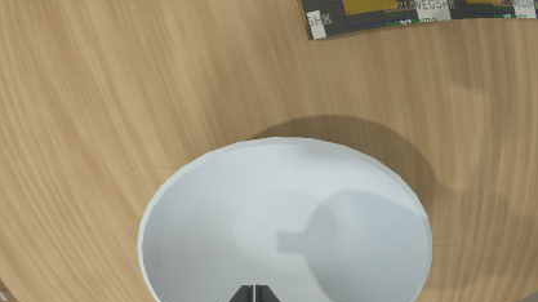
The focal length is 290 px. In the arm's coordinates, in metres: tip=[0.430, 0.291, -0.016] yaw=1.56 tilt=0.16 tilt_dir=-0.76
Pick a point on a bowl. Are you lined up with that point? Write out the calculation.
Bowl: at (288, 235)
Where the gripper would land: (263, 225)
Offset right in the picture ≈ 0.017 m
Offset up in the picture ≈ -0.007 m
Picture right, in the arm's axes = (cos(yaw), sin(yaw)) = (cos(1.56), sin(1.56)) = (0.011, 1.000)
Picture up, in the arm's axes = (-sin(yaw), cos(yaw)) = (-1.000, 0.011)
Move = offset right × picture right + offset up × picture up = 0.017 × (0.011, 1.000) + (-0.007) × (-1.000, 0.011) = (0.007, 0.017) m
Goal = tip + move = (0.430, 0.291) + (0.007, 0.017) = (0.437, 0.308) m
Length of the move = √(0.007² + 0.017²) = 0.018 m
Lined up (within 0.02 m)? 0.018 < 0.02, so yes
